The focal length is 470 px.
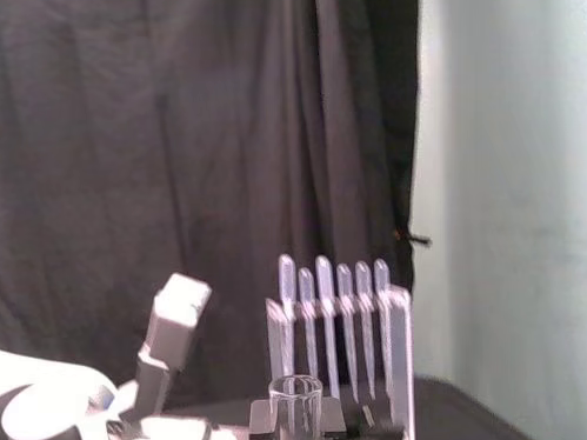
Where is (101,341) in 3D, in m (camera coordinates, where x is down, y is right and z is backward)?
(0.276, -0.436, -1.011)

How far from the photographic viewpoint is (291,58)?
0.891 metres

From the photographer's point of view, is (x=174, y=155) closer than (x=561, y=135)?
No

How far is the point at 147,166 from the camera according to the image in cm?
100.1

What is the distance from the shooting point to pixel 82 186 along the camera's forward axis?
3.261ft

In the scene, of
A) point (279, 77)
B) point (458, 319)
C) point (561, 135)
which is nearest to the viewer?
point (561, 135)

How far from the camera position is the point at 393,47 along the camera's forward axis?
1.003 m

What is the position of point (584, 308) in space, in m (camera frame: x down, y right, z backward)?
(0.150, 0.487, -0.790)

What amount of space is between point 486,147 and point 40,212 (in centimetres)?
96.2

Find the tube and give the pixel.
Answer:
[295, 408]

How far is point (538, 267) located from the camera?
88.0 centimetres

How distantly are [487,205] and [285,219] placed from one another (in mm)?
429

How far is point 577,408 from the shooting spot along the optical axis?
0.823 m

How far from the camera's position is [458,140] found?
1.080m

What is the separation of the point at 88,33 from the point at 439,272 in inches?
39.06

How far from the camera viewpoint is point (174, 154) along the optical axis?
3.288 ft

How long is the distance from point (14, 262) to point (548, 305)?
109.2cm

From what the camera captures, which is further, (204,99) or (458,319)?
(458,319)
